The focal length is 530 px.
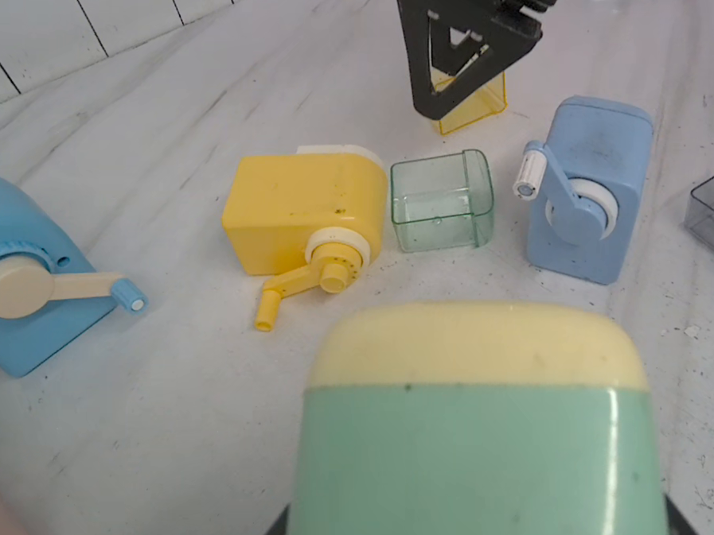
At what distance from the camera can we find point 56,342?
31.8 centimetres

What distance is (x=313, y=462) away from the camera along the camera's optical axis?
0.254 ft

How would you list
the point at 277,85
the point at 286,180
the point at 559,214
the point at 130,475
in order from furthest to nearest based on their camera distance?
the point at 277,85
the point at 286,180
the point at 130,475
the point at 559,214

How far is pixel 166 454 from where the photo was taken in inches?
10.89

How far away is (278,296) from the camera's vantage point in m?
0.311

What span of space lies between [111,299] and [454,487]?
29.6cm

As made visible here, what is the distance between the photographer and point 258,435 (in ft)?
0.898

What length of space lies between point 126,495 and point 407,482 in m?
0.235

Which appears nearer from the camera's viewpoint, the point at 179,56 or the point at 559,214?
the point at 559,214

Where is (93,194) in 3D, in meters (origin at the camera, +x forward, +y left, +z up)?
(0.392, 0.168, 0.048)

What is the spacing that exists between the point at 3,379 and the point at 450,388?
0.310 m

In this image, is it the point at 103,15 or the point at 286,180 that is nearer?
the point at 286,180

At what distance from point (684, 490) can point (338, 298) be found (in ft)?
0.628

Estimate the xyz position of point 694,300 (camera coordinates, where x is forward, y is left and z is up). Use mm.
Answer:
(272, -187, -18)

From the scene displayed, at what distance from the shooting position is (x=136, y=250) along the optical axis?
357 mm

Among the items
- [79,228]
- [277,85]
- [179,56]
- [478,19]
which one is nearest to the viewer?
[478,19]

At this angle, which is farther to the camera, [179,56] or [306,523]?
[179,56]

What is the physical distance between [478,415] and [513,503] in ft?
0.033

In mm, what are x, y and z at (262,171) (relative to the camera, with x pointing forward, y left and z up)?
(314, 50, 52)

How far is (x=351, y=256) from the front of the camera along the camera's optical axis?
29.3 centimetres

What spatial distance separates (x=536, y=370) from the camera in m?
0.070

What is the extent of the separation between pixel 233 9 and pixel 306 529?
1.746 feet

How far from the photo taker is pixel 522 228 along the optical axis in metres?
0.320
